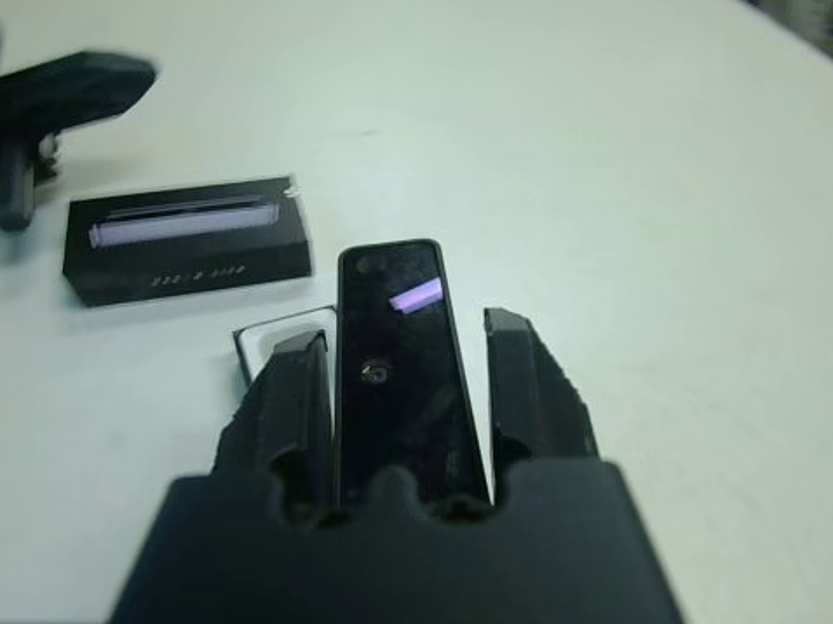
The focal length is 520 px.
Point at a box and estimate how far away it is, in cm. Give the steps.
Position in the image: (138, 246)
Edges: (65, 255), (302, 227)
Span in pixels = sqrt((302 - 65)^2 + (255 - 227)^2) = 239 px
True span ≈ 10.3 cm
Depth = focal length * true span / span in pixels = 520 * 10.3 / 239 = 22.4 cm
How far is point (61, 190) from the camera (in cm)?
27.7
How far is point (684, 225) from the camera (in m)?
0.322
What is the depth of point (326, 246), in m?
0.276
